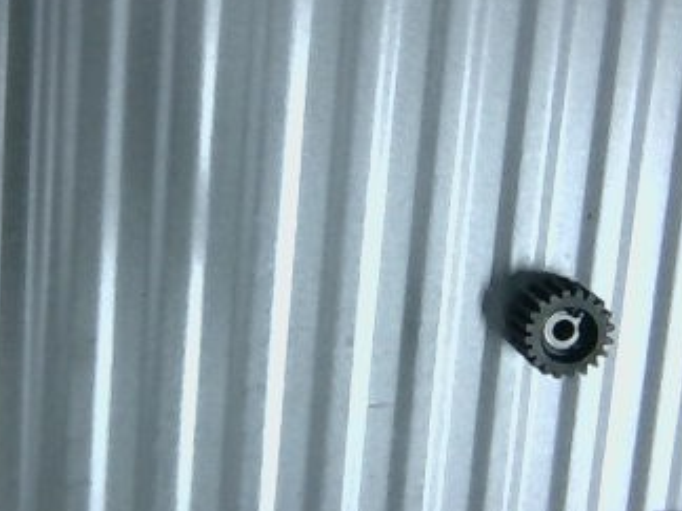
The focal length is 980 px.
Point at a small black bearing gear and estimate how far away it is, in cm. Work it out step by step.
Location: (556, 324)
Opposite edges: (508, 309), (608, 342)
Span in the image = √((608 − 508)² + (342 − 309)²) = 105 px
Real span ≈ 2.3 cm
Depth = focal length × real span / span in the image = 980 × 2.3 / 105 = 21.5 cm
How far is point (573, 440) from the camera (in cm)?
23.4
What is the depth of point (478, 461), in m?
0.233
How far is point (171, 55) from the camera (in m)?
0.213
